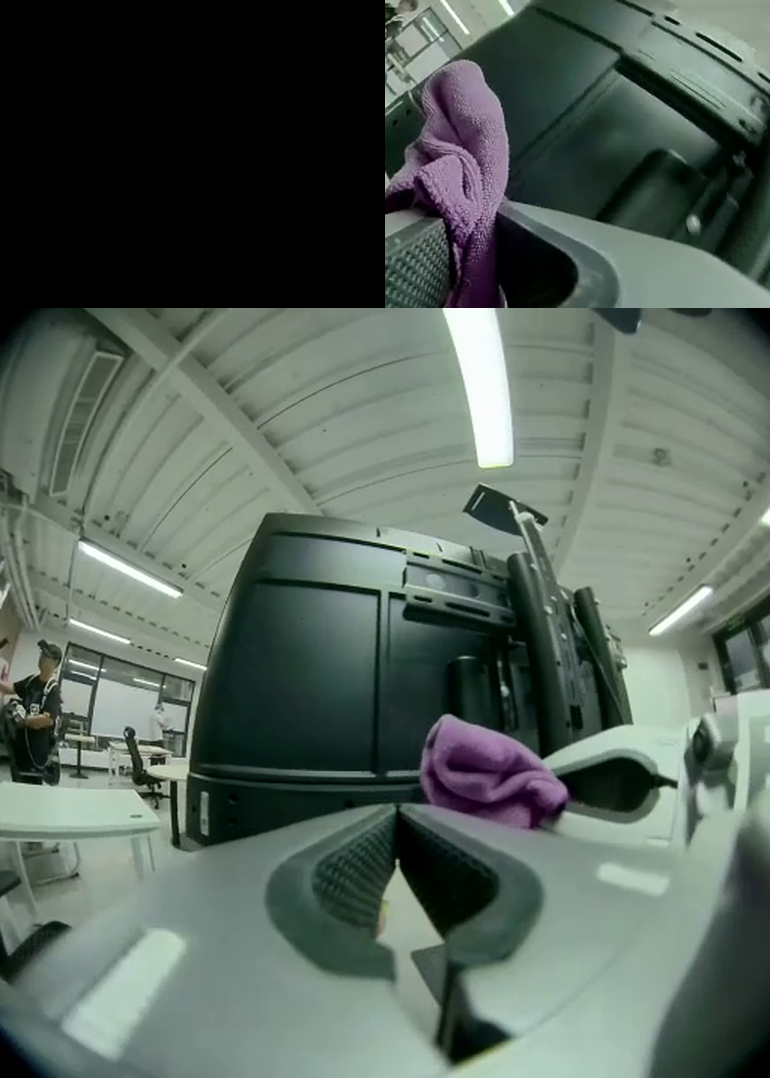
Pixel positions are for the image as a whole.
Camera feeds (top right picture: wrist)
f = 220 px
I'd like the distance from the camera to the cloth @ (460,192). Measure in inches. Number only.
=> 4
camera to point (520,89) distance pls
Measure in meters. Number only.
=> 0.35
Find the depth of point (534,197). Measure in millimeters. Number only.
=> 300
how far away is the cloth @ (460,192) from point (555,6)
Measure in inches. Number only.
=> 19
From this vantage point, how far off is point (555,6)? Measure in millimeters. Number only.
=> 438
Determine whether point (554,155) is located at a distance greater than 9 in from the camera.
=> Yes.
